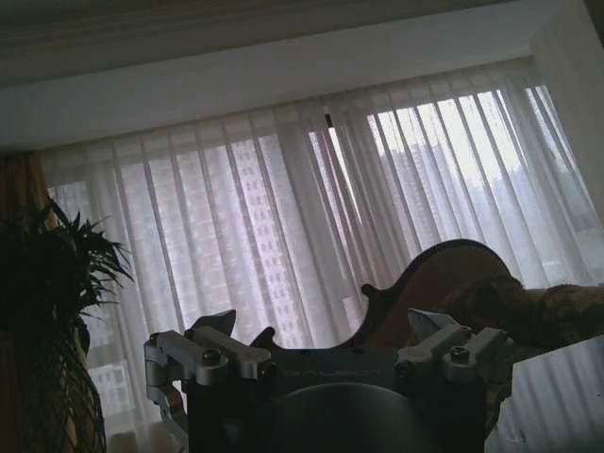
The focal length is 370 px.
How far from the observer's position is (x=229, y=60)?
1.89 meters

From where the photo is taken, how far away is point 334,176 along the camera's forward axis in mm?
2680

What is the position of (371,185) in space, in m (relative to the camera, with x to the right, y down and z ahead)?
(0.497, -0.330, 2.711)

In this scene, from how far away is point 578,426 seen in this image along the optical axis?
1.508ft

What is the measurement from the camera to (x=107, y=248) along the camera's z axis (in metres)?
1.78

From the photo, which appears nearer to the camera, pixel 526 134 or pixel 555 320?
pixel 555 320

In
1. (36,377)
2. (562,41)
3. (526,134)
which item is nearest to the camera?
(36,377)

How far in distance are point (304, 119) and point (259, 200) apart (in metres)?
0.70

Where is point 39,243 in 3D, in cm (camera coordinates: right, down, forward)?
(-108.4, 5.5, 151.2)

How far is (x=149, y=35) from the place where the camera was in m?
1.73

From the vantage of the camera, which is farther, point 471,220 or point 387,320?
point 471,220

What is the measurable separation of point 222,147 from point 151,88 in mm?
711

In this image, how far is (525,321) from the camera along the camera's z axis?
65.69 inches

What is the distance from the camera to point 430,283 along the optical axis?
6.391 feet

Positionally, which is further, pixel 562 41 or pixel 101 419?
pixel 562 41

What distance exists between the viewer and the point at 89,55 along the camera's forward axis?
5.538 ft

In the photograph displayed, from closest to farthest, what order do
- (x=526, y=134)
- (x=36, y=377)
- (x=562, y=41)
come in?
(x=36, y=377) < (x=562, y=41) < (x=526, y=134)

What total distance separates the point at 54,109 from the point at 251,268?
4.645ft

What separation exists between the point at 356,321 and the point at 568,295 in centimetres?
125.2

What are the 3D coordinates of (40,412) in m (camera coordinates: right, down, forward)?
(-1.116, 0.774, 1.560)

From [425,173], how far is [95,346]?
253.9 cm

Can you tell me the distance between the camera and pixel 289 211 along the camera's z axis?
8.488ft

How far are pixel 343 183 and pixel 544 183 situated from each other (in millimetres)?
1585
